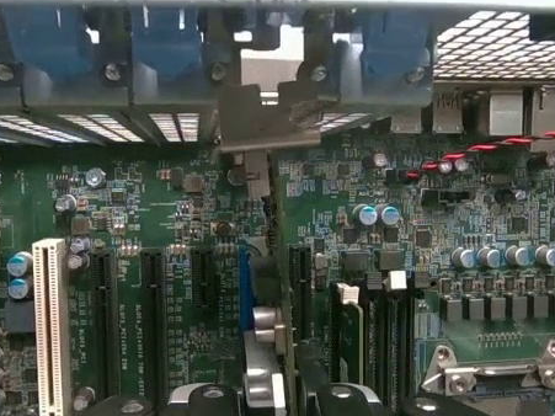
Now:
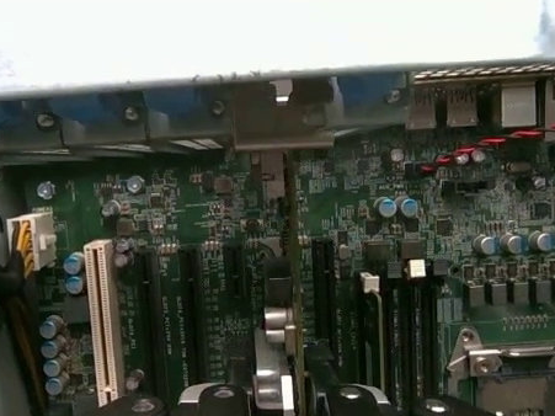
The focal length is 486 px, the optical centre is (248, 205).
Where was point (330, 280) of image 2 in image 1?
[305, 290]
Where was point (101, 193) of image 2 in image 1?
[55, 186]
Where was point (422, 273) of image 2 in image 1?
[403, 285]
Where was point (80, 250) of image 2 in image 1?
[27, 249]
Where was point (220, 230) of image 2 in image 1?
[188, 233]
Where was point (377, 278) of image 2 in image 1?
[356, 289]
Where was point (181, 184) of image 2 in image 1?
[147, 179]
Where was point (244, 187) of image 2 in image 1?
[216, 187]
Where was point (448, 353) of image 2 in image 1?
[423, 371]
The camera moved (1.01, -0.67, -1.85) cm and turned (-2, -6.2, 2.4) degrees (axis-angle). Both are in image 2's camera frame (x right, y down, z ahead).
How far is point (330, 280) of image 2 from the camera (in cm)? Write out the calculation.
Same point in image 1: (305, 290)
Lens distortion: small
Corrected for the turn = (305, 290) rotated by (2, 6.2, -2.4) degrees = (362, 270)
Parallax in x = 362 - 330 = 32 px
Pixels from centre = 362 - 248 = 114 px
Depth = (focal length * move right - pixels from centre * move ahead) / parallax = (486 * 1.01 - 114 * (-1.85)) / 32 = (490.86 - (-210.9)) / 32 = 701.76 / 32 = 21.9 cm
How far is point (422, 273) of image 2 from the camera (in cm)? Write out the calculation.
Same point in image 1: (403, 285)
Lens distortion: small
Corrected for the turn = (403, 285) rotated by (2, 6.2, -2.4) degrees = (465, 263)
Parallax in x = 465 - 422 = 43 px
Pixels from centre = 465 - 248 = 217 px
Depth = (focal length * move right - pixels from centre * move ahead) / parallax = (486 * 1.01 - 217 * (-1.85)) / 43 = (490.86 - (-401.45)) / 43 = 892.31 / 43 = 20.8 cm
